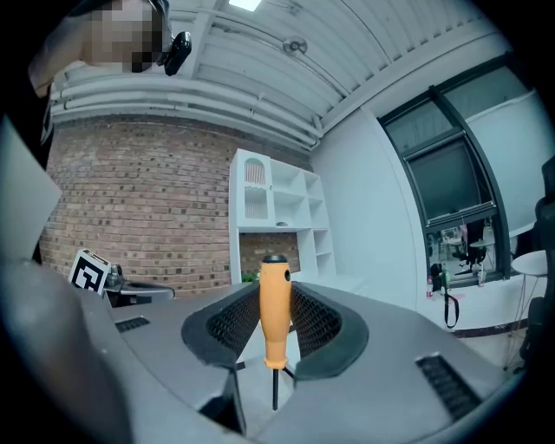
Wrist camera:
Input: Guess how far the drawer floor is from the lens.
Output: Not in the image
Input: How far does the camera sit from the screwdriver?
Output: Approx. 3.8 inches
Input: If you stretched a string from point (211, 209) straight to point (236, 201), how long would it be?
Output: Approx. 13.2 inches
